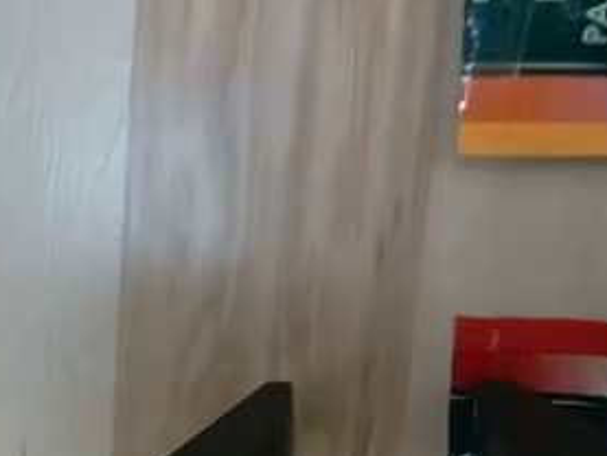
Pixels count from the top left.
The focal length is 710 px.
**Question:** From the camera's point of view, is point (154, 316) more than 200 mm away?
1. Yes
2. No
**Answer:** 2.

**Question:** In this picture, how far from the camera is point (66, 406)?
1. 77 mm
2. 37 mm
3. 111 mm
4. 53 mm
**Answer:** 3.

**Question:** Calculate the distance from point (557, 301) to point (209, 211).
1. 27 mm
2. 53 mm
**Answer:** 2.

